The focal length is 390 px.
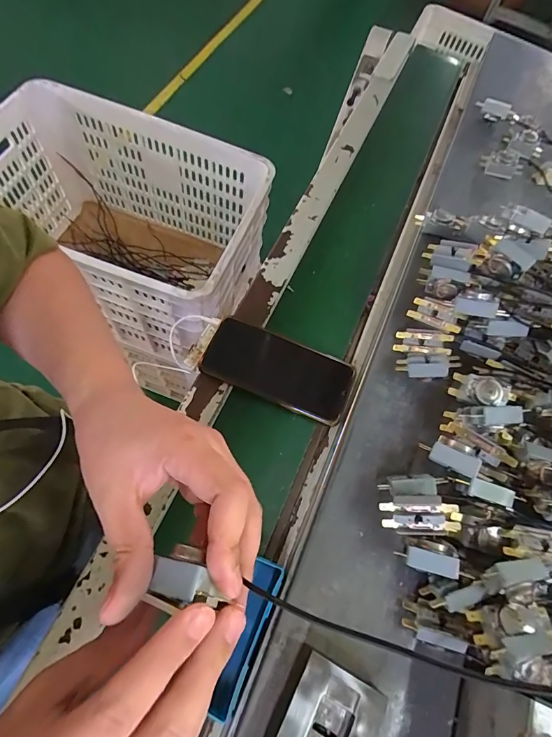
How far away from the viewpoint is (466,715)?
11.38 inches

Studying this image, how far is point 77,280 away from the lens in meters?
0.33

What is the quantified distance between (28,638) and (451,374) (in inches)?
19.85

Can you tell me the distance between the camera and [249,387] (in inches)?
16.60

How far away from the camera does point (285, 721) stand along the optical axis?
0.28m

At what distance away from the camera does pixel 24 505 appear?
358 millimetres

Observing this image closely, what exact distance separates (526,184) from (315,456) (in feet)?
1.68

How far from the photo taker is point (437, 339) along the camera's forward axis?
41.0 cm

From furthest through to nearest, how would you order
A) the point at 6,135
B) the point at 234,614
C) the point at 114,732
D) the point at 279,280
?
1. the point at 6,135
2. the point at 279,280
3. the point at 234,614
4. the point at 114,732

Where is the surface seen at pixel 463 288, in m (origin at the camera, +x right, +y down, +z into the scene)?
(0.187, -0.080, 0.392)

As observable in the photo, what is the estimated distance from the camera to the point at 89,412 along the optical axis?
0.753 ft

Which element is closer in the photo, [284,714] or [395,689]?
[284,714]

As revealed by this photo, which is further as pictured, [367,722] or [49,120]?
[49,120]

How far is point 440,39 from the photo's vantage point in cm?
105.6

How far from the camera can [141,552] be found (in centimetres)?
18.4

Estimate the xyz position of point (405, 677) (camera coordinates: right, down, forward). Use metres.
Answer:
(0.105, 0.251, 0.319)

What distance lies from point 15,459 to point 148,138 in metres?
0.68

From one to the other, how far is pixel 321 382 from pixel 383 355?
78mm

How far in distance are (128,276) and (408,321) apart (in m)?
0.43

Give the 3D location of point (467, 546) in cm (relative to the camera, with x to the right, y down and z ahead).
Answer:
(16.2, 15.0, 33.3)

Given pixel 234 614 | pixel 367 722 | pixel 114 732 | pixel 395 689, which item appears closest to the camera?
pixel 114 732

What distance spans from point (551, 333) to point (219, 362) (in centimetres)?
32.7

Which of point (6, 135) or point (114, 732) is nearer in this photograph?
point (114, 732)
